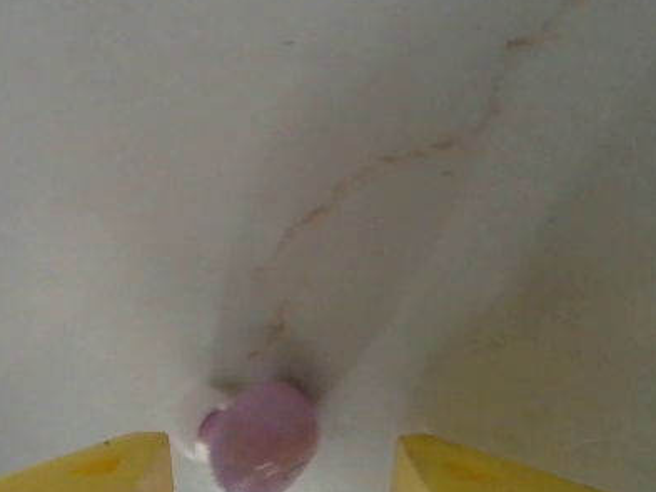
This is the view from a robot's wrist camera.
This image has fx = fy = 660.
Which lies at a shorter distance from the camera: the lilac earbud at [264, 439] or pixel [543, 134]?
That would be pixel [543, 134].
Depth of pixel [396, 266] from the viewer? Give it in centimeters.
8.3 centimeters or so.
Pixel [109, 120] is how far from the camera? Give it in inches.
About 3.5 inches.
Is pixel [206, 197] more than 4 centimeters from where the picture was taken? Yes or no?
yes
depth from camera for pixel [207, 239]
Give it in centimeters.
Close to 9.4 centimeters.
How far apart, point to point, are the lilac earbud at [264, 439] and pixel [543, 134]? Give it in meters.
0.057 meters
